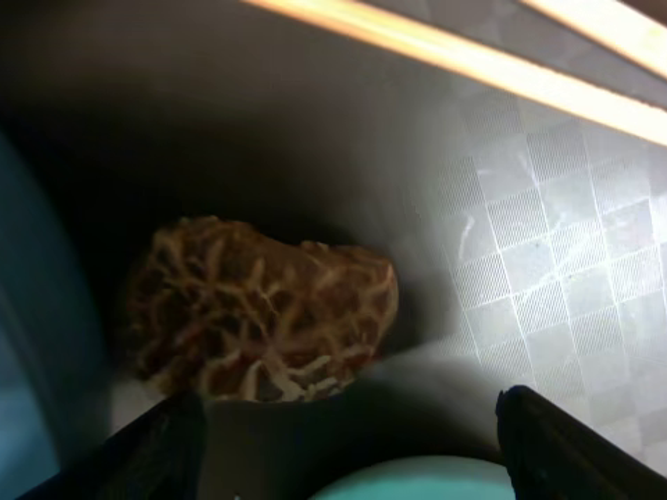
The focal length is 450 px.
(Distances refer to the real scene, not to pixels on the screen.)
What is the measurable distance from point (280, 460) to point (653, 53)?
13.7cm

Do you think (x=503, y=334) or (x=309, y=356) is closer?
(x=309, y=356)

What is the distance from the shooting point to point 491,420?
0.409 feet

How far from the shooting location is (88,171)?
10.4 cm

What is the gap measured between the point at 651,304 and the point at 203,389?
11.1cm

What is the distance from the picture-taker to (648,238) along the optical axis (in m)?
0.106

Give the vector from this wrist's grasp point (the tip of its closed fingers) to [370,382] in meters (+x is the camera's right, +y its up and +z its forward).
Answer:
(0.007, -0.002, 0.026)

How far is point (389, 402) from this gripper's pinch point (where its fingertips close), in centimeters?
3.2

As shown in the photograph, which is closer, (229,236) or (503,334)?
(229,236)

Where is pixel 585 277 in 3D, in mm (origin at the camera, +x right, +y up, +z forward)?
(63, -7, 110)

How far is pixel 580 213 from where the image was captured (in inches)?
4.13

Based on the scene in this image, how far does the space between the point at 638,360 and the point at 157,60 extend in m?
0.140

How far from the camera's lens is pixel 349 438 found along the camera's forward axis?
0.127 m

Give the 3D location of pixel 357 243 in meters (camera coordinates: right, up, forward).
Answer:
(0.006, 0.001, 0.109)

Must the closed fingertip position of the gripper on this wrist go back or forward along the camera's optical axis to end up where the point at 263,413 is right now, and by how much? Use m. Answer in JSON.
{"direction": "forward", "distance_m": 0.030}

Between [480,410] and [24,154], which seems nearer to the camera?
[24,154]

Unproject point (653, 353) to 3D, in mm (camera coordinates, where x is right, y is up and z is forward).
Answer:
(86, -28, 117)

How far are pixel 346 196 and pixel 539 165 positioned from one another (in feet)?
0.147

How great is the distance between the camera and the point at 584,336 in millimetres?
116

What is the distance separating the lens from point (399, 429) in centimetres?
12.6

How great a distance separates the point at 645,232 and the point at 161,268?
0.366 ft

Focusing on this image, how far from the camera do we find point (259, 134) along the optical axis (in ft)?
0.330

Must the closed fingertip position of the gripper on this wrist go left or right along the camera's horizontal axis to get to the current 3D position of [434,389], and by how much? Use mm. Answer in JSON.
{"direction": "right", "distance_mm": 24}

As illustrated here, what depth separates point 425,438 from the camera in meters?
0.127
